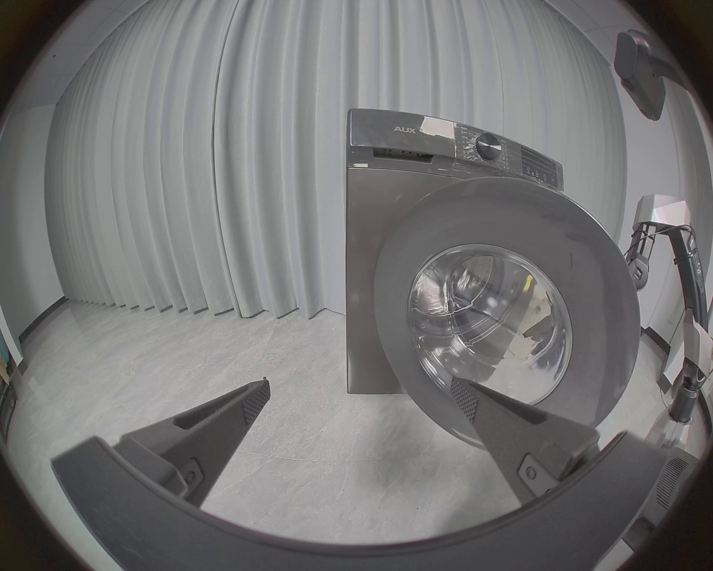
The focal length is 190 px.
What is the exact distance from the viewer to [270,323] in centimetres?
103.8

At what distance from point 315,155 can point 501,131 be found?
3.124 ft

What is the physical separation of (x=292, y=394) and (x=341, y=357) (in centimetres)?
26.7

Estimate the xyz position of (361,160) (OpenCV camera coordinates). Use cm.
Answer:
(1.2, -24.3, 33.7)

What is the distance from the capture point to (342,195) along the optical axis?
80.4 cm

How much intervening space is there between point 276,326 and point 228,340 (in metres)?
0.271

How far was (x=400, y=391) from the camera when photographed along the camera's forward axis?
648 millimetres

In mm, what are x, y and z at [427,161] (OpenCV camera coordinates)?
(144, -247, 334)

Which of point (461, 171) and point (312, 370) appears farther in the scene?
point (312, 370)

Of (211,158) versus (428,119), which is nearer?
(428,119)

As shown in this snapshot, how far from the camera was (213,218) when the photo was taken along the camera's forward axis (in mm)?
824

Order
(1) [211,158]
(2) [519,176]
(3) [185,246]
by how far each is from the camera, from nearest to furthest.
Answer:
(2) [519,176], (1) [211,158], (3) [185,246]

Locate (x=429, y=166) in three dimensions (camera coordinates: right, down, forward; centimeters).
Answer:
(14.8, -23.8, 33.8)

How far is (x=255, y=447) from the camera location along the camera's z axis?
452 mm

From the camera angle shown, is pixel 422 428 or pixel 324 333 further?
pixel 324 333

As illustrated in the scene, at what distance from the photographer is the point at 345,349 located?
885 mm

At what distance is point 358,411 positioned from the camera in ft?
1.977

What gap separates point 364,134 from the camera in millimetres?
308

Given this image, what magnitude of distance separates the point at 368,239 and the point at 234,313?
1093mm

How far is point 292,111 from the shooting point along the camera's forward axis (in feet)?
2.033

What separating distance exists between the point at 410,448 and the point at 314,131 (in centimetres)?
127.7

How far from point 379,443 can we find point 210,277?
1.152 meters

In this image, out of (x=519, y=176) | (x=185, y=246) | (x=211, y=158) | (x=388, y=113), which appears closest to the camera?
(x=388, y=113)
